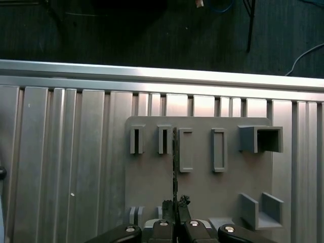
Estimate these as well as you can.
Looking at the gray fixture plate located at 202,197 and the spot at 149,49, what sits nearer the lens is the gray fixture plate located at 202,197.
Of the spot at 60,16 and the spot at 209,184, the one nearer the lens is the spot at 209,184.
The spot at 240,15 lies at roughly 116cm from the camera.
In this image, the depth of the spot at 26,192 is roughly 27cm.
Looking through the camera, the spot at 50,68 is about 28cm away.
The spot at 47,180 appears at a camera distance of 27cm.
